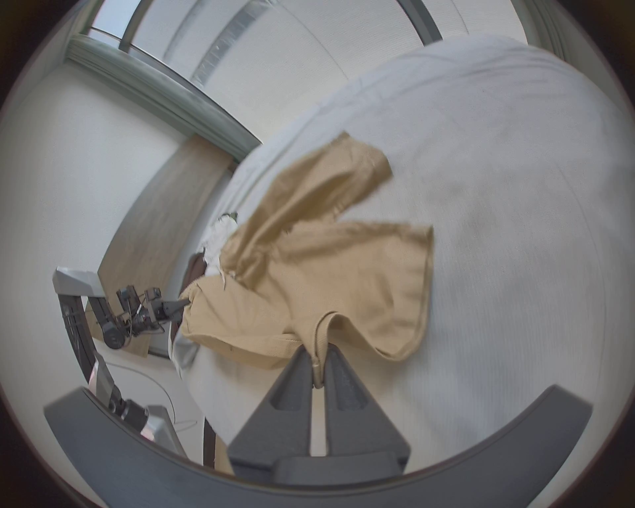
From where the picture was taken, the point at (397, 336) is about 12.4 cm away.
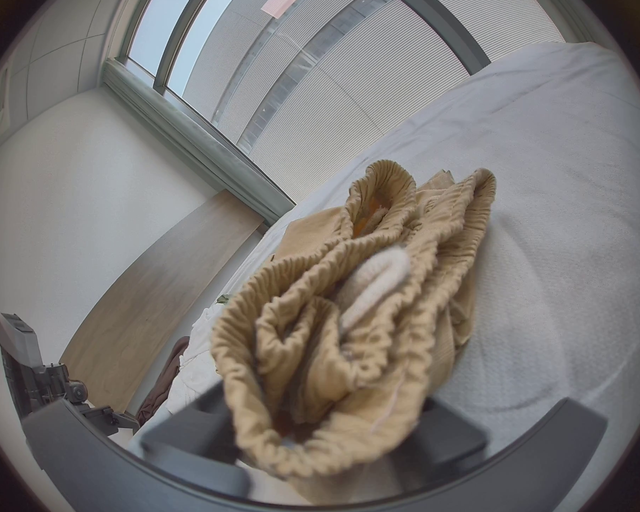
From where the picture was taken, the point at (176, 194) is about 101.2 cm away.
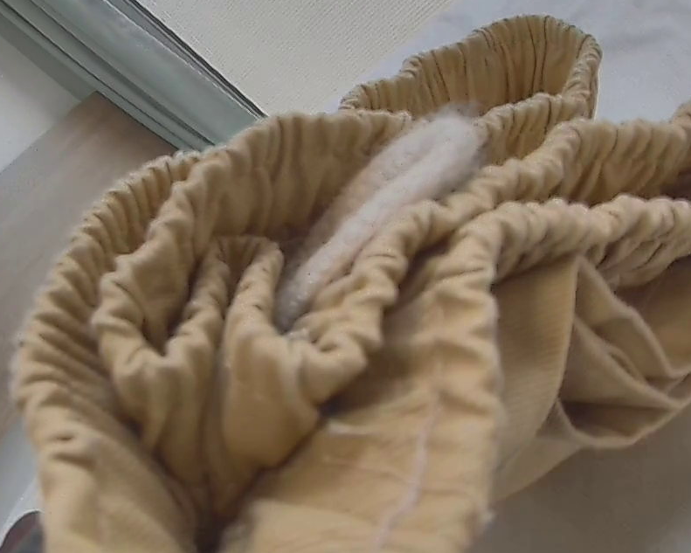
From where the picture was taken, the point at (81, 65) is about 99.3 cm away.
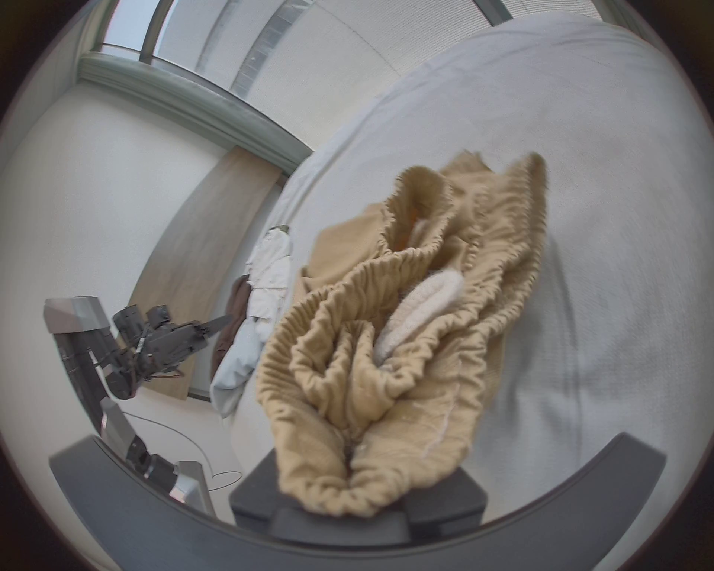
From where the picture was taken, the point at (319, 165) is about 67.8 cm away.
